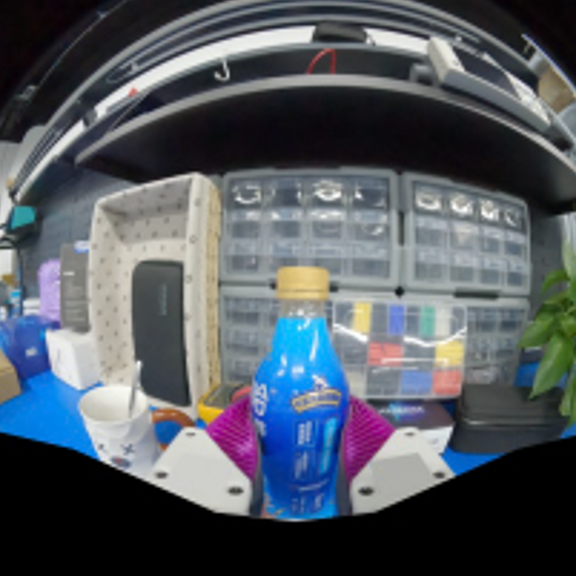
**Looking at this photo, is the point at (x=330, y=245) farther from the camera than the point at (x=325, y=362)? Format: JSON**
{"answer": true}

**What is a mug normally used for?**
A mug is normally used for drinking hot drinks such as coffee or tea.

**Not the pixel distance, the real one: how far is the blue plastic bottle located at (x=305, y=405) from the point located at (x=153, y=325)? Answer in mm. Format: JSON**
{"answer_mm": 295}

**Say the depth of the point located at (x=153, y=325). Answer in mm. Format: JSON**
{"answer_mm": 315}

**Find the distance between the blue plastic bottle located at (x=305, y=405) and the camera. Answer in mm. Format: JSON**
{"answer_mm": 96}

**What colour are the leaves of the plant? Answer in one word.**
Green

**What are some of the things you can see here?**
Bottle, mug, storage drawers, basket, plant, shelf

